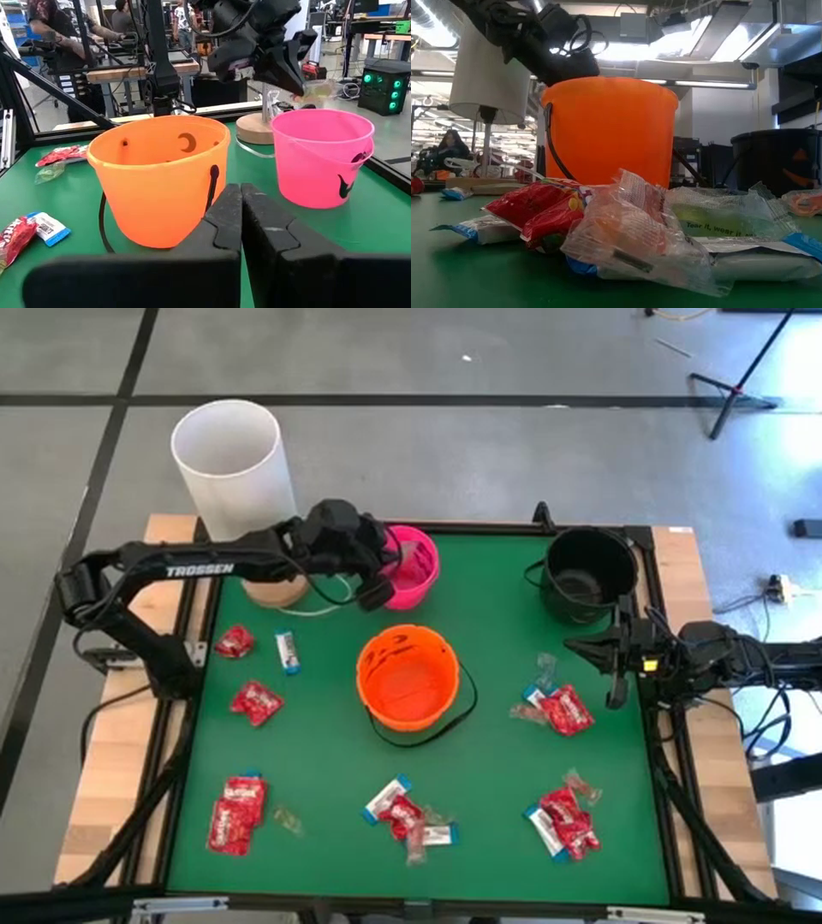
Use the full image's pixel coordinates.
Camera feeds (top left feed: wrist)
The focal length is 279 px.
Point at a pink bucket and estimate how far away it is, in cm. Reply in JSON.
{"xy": [320, 158], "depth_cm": 36.4}
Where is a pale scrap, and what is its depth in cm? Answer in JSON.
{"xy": [313, 88], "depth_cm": 40.1}
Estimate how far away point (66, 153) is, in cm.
63.1
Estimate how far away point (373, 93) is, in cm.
326.9
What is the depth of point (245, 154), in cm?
60.3
